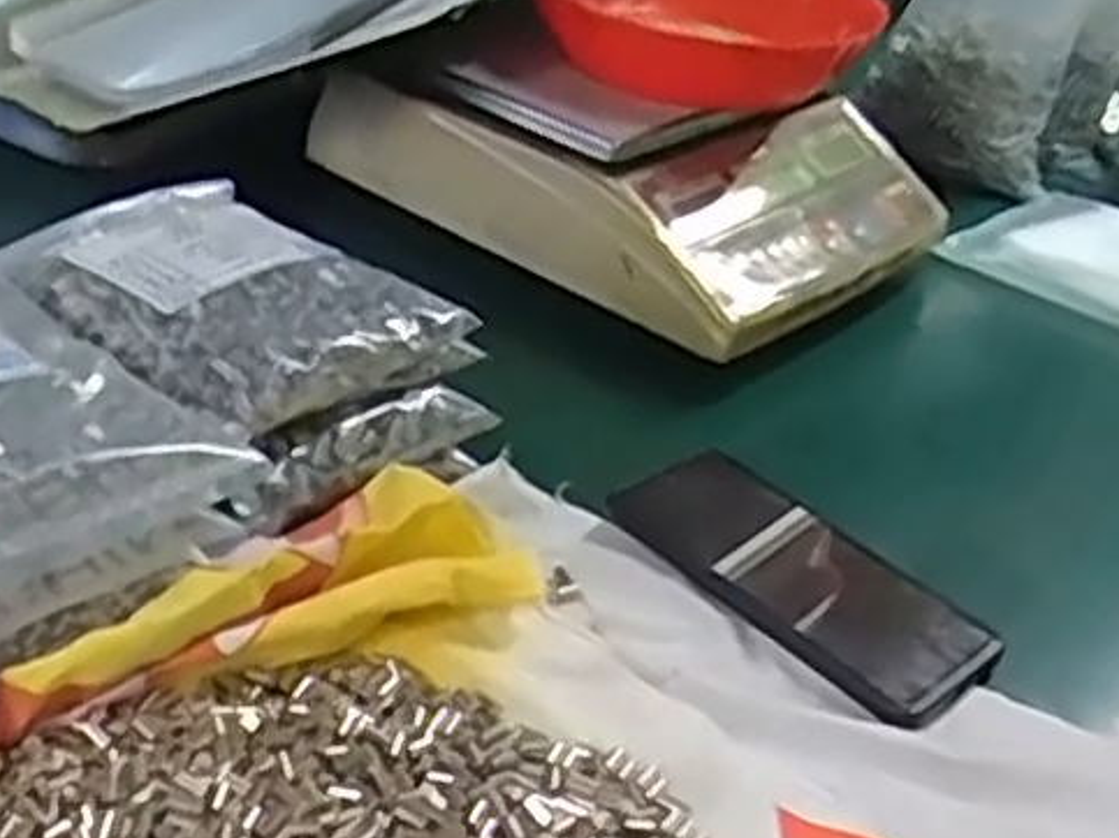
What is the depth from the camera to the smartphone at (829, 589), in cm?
59.5
